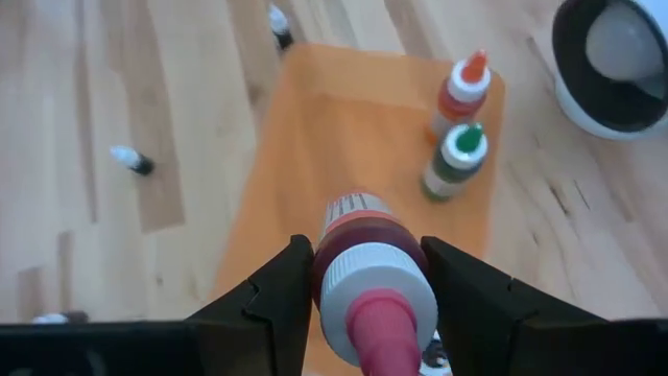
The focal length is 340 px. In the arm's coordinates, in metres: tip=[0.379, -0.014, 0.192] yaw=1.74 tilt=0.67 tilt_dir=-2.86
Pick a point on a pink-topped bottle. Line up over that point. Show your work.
Pink-topped bottle: pixel (367, 287)
Spot straight below the gripper: (368, 249)
Gap right in the image ≈ 0.000 m
Gap up in the image ≈ -0.012 m
Image right, in the arm's axes = (cos(yaw), sin(yaw)) = (cos(1.74), sin(1.74)) = (-0.168, 0.986)
Image up, in the arm's axes = (-sin(yaw), cos(yaw)) = (-0.986, -0.168)
Move = gap right × image right + gap up × image up = 0.000 × (-0.168, 0.986) + (-0.012) × (-0.986, -0.168) = (0.012, 0.002) m
Target = tip + move = (0.379, -0.014) + (0.012, 0.002) = (0.391, -0.012) m
Distance to move = √(0.012² + 0.002²) = 0.012 m
Lined up before moving (within 0.02 m)? 0.012 < 0.02, so yes
